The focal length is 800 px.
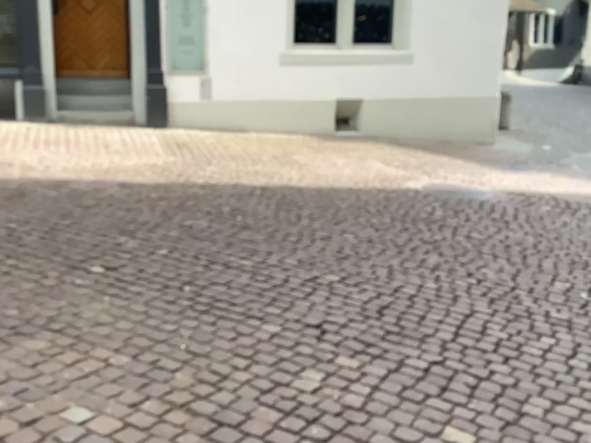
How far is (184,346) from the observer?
3457 millimetres

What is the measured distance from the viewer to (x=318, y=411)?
9.85ft

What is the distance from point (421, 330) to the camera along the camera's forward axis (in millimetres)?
4000

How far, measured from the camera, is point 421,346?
3.79 meters

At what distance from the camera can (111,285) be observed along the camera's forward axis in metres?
4.17

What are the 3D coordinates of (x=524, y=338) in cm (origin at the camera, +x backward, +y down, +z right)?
(-407, 59, 115)

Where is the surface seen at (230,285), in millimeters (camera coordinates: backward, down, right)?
(-4361, 344, -354)

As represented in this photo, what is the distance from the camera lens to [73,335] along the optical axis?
3.45 metres

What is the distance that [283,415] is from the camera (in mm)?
2940

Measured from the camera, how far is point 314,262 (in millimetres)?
4970

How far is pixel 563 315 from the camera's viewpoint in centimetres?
450
